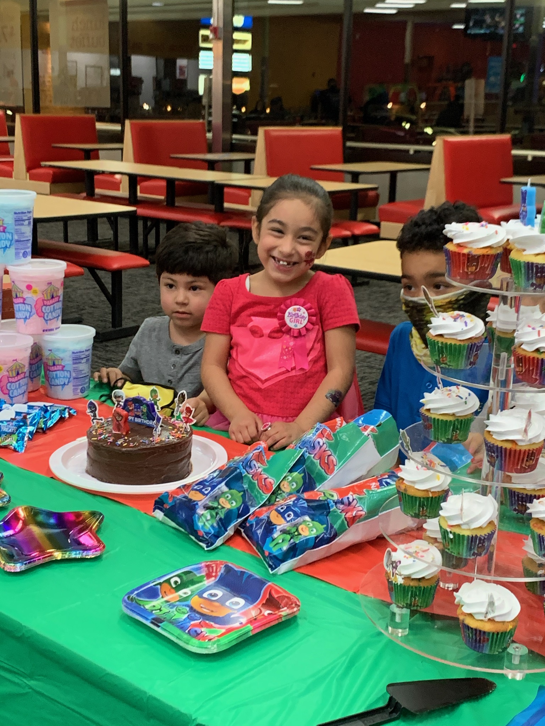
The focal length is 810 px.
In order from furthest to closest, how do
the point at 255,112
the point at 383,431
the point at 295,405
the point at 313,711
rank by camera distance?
1. the point at 255,112
2. the point at 295,405
3. the point at 383,431
4. the point at 313,711

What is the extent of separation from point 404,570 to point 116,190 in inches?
266

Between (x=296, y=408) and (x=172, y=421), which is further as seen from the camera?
(x=296, y=408)

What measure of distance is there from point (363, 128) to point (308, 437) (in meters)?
7.22

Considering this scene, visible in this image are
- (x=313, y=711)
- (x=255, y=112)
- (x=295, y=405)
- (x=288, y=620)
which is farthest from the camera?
(x=255, y=112)

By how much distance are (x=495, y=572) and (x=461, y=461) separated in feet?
0.51

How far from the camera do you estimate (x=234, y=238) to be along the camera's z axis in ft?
27.3

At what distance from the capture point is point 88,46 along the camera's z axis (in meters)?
9.77

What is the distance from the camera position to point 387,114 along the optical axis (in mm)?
7977

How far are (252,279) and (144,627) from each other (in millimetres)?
1153

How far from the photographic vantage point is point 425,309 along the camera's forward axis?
1.52 m

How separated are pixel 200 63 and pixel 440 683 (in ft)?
29.3

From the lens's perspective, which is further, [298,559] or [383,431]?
[383,431]

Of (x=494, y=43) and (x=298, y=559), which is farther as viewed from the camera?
(x=494, y=43)

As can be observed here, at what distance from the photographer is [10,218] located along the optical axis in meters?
1.97

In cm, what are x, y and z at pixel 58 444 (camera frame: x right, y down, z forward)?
(-44, 17, 167)

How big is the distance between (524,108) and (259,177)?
9.31 feet

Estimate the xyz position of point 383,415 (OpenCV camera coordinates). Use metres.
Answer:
(0.20, 0.10, 1.47)

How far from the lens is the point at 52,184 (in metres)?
7.03

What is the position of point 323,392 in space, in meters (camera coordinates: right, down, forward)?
(0.12, 0.07, 1.91)

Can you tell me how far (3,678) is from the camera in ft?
3.60

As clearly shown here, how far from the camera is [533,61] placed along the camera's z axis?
7000 mm

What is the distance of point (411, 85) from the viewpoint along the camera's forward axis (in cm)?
781
